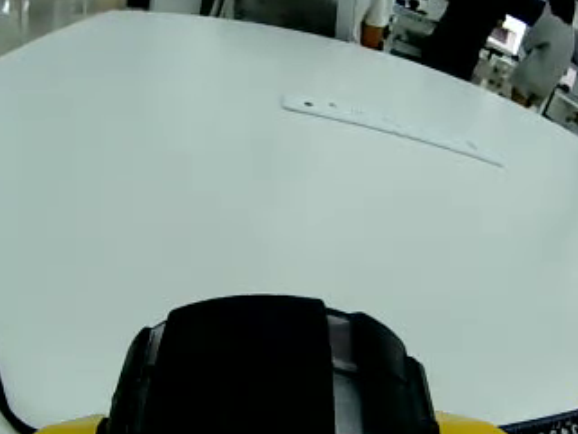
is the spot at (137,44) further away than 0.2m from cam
Yep.

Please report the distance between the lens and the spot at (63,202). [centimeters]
Approx. 20.9cm.

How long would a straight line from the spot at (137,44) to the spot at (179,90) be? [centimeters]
Approx. 21.4cm.

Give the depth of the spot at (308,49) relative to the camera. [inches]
Approx. 23.8in.

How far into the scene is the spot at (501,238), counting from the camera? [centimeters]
Approx. 26.5cm.

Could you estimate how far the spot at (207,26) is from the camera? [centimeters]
Approx. 64.7cm.

